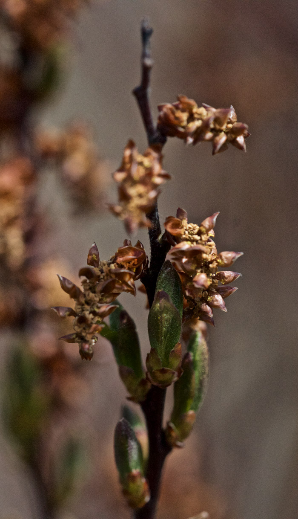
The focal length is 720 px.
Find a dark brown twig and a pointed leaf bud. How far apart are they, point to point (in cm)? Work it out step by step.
Dark brown twig: at (145, 86), depth ~ 7.2 cm
Pointed leaf bud: at (188, 390), depth ~ 7.9 cm
Offset across the image ~ 3.2 cm
Depth offset = 7.9 - 7.2 = 0.7 cm
Total distance = sqrt(offset across the image**2 + depth offset**2) = sqrt(3.2**2 + 0.7**2) = 3.3 cm
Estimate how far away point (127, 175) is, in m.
0.067
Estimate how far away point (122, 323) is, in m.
0.076
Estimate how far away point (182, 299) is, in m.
0.071
